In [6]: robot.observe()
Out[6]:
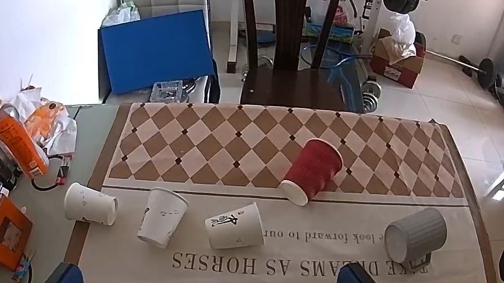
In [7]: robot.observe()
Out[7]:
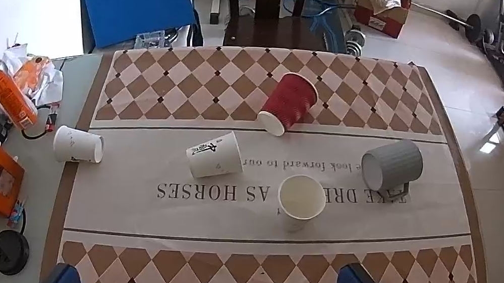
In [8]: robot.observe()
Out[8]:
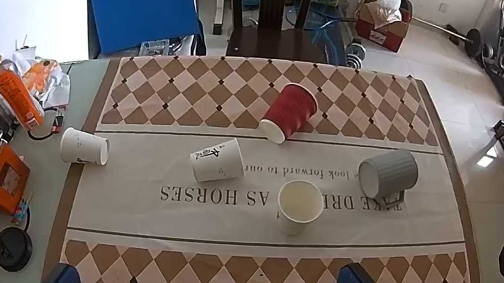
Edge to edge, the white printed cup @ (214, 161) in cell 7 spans 2.5 in.
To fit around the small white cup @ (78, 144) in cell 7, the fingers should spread 2.5 in.
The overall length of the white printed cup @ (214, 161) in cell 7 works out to 3.6 in.
